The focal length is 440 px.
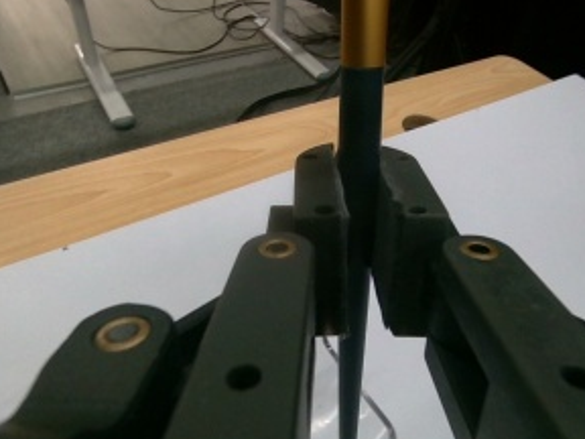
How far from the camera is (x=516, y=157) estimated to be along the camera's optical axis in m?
0.401

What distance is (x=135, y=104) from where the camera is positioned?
4.765ft

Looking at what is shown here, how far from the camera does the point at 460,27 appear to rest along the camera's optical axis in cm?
135.6

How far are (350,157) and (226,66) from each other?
172.3 cm

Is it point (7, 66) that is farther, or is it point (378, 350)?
point (7, 66)

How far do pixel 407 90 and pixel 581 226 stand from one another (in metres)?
0.245

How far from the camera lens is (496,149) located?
406mm

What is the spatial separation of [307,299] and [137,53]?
5.993ft

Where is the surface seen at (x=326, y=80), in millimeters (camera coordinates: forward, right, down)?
(1685, 131, -533)

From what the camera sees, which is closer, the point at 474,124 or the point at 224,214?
the point at 224,214

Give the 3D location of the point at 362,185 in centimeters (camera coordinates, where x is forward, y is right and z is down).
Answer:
(10.0, 1.6, -0.8)

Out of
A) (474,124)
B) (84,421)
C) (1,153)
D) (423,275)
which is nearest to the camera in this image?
(84,421)

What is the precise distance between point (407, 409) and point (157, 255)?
0.178 meters

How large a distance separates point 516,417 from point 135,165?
0.363 metres

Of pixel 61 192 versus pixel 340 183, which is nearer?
pixel 340 183

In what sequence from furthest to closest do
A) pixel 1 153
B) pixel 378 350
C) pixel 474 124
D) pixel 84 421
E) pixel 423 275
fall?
pixel 1 153 → pixel 474 124 → pixel 378 350 → pixel 423 275 → pixel 84 421

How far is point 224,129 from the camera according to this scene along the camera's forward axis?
418 millimetres

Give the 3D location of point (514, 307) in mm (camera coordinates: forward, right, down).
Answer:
(62, 33, 13)

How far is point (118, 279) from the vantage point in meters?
0.274

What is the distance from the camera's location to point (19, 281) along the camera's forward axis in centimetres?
26.7

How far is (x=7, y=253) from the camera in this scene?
30.2 cm

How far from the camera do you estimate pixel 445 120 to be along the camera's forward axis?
430mm

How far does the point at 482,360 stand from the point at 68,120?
4.923 ft
